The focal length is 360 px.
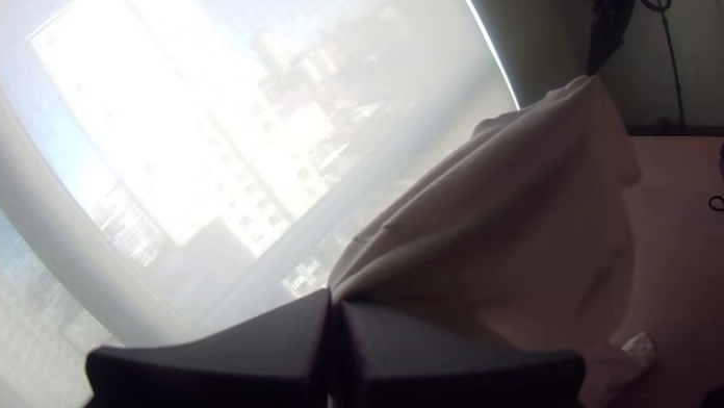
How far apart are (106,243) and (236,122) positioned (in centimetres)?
35.8

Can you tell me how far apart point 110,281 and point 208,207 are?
0.257 metres

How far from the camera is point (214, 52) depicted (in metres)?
0.637

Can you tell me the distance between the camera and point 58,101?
0.475 m

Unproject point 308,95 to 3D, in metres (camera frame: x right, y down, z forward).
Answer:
(-0.115, -0.239, 0.757)

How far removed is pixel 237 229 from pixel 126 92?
36.4 centimetres

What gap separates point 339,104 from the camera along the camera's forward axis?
803 millimetres

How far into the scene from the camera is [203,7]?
23.93 inches

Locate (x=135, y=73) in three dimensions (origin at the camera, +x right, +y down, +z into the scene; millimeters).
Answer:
(-430, -254, 557)

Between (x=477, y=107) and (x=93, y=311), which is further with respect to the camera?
(x=477, y=107)

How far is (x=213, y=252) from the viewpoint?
68.5 centimetres

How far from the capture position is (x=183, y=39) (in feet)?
1.963

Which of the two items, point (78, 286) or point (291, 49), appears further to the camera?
point (291, 49)

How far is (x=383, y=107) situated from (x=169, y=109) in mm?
506

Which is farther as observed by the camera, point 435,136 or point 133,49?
point 435,136

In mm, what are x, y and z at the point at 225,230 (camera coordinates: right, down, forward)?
(-278, 54, 694)

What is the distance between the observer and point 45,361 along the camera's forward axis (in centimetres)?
47.9

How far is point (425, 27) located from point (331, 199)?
56.6 centimetres

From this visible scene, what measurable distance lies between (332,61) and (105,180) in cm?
55.2

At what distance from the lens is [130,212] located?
583mm

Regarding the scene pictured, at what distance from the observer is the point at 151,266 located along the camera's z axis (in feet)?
2.018
